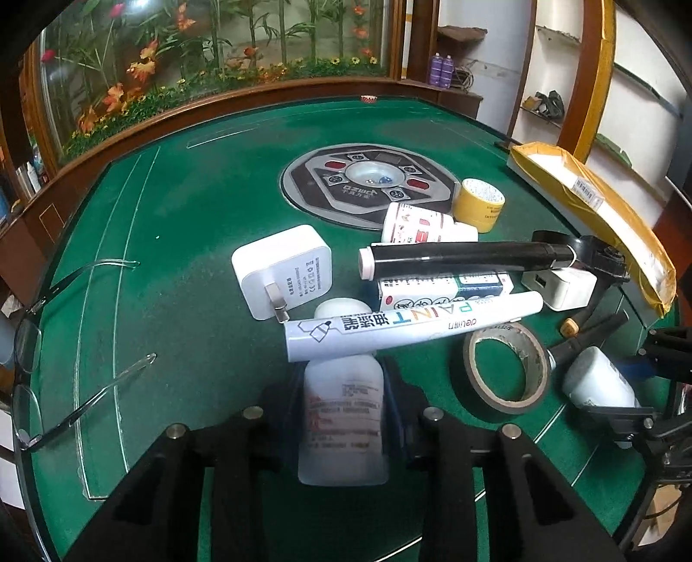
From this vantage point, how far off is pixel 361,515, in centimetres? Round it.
Around 7 centimetres.

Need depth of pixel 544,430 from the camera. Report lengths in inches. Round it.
Pixel 544,430 sits about 4 inches away.

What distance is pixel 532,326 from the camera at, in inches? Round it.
It's 5 inches away.

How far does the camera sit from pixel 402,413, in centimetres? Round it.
The depth is 8 centimetres.

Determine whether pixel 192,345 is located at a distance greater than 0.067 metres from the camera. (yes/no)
yes

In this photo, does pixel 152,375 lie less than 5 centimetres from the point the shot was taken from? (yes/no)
no

